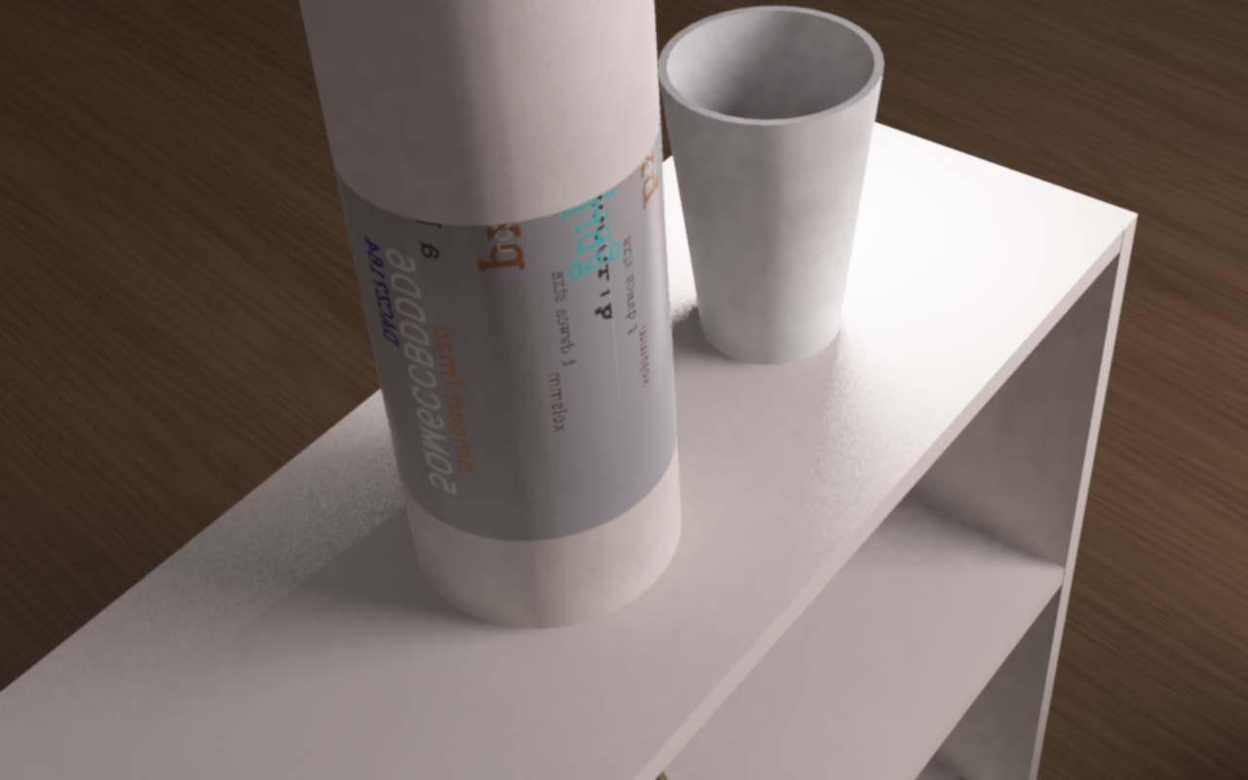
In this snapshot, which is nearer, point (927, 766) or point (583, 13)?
point (583, 13)

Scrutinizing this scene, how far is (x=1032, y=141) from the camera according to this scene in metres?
1.404

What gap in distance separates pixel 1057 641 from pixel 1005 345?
27.2cm

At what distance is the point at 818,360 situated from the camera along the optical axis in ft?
1.984

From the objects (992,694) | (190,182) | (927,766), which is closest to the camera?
(992,694)

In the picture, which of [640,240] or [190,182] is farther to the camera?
[190,182]

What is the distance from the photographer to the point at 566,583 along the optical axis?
507 mm

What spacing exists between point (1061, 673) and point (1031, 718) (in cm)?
14.1

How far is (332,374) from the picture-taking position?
123.6 cm

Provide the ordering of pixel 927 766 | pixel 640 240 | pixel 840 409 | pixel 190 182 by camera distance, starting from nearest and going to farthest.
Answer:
pixel 640 240 → pixel 840 409 → pixel 927 766 → pixel 190 182

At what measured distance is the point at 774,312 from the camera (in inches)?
23.01

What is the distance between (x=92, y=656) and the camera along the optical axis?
52.2 centimetres

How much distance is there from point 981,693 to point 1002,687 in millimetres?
17

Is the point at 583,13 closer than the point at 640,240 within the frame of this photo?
Yes

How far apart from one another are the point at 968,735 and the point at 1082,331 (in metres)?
0.300

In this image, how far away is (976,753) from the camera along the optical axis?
0.912 metres

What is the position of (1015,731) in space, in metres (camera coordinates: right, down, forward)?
(0.205, 0.179, 0.879)

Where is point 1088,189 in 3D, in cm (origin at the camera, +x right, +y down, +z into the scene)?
(37.4, -16.1, 135.0)

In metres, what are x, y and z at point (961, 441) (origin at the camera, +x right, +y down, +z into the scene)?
(0.157, 0.024, 0.778)

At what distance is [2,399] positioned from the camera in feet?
4.060

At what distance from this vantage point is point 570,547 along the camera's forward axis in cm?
49.7

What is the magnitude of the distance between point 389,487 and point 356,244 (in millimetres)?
142

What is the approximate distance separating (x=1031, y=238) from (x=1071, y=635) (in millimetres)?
435
